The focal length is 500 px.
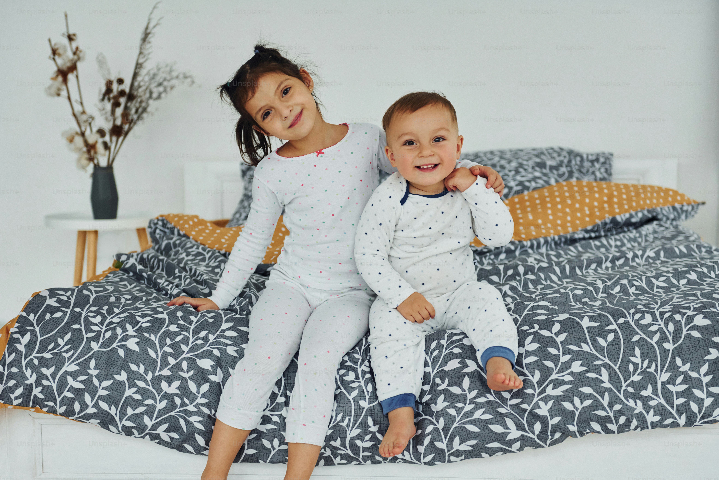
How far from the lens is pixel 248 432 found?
0.87 m

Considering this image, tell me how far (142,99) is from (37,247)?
95cm

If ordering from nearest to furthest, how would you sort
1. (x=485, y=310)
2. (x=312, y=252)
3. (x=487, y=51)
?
(x=485, y=310)
(x=312, y=252)
(x=487, y=51)

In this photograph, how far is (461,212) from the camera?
3.49ft

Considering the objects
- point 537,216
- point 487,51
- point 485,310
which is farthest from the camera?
point 487,51

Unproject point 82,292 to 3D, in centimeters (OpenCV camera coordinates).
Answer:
(-60, 11, 109)

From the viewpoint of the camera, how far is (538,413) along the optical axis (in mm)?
855

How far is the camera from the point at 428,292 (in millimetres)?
1055

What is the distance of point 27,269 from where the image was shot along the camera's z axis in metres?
2.48

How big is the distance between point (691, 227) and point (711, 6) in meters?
0.97

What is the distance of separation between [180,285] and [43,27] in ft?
6.05

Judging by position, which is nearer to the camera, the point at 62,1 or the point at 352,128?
the point at 352,128

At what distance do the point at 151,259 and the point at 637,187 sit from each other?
1.64 meters

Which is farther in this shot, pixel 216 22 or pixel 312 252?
pixel 216 22

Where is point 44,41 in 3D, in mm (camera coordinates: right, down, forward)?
(-1470, -924, 2340)

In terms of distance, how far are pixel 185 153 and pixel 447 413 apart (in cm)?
198

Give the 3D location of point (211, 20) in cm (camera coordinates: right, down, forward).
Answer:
(-69, -101, 232)

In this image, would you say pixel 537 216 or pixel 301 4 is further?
pixel 301 4

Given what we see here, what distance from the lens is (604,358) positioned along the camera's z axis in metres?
0.89

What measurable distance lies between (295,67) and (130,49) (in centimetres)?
162

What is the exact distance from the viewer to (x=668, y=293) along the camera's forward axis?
1104 mm

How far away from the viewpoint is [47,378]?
0.93 m

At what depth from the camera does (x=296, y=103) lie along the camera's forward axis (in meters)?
1.06
